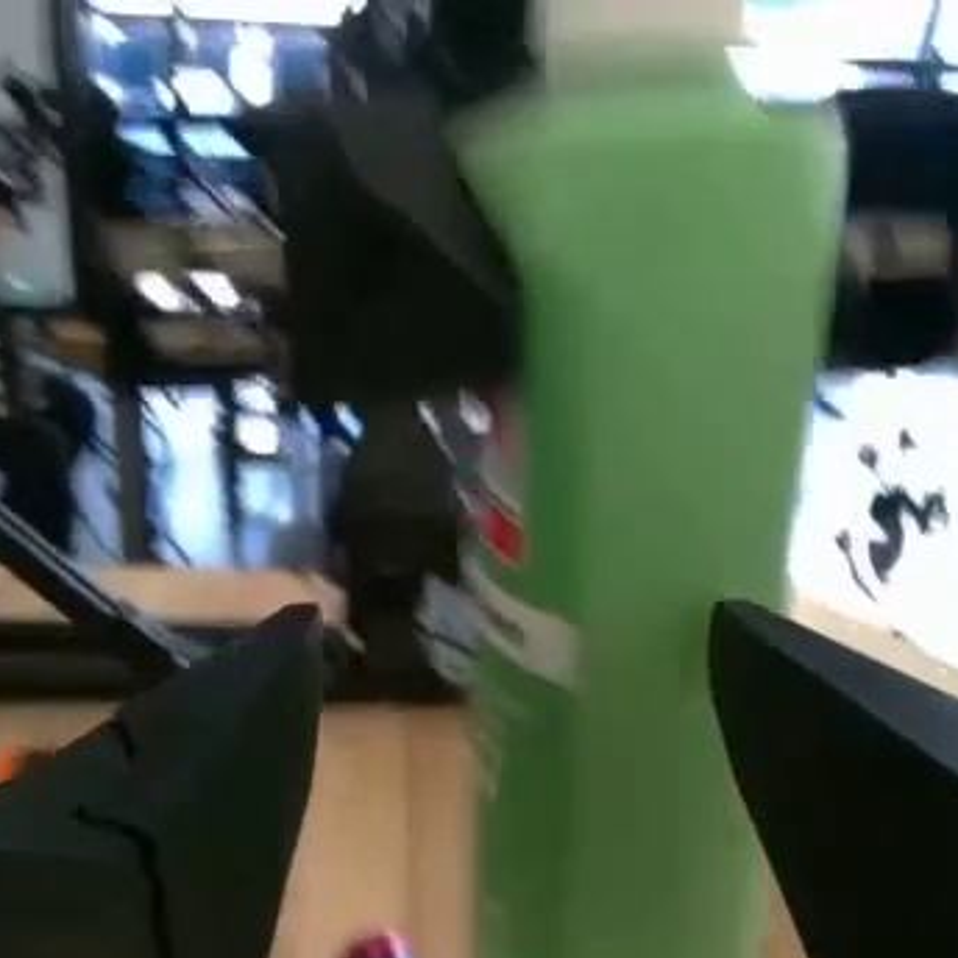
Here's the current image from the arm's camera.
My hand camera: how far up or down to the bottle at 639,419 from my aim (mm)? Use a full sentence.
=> In the end effector's frame, the bottle at 639,419's up/down displacement from the approach line is 25 millimetres up.
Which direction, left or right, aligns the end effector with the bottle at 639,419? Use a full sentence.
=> To grasp the bottle at 639,419, the jaws have to slide right.
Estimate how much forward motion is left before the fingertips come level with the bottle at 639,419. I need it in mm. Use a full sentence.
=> To be level with the bottle at 639,419, the gripper must still advance 11 millimetres.
